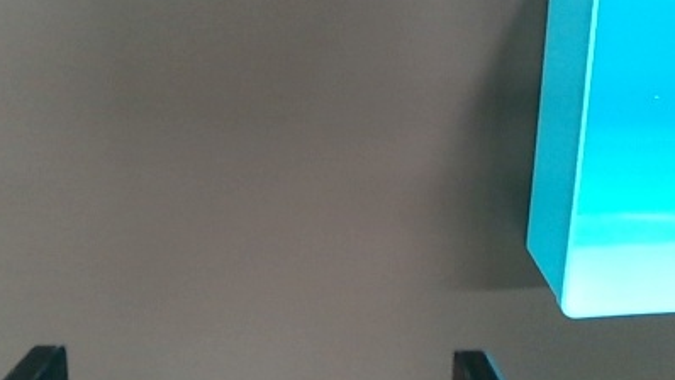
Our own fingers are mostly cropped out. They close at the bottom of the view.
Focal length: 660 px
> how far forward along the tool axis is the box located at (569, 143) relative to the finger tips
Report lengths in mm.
358
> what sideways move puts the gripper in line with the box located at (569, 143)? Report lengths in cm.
22.1 right
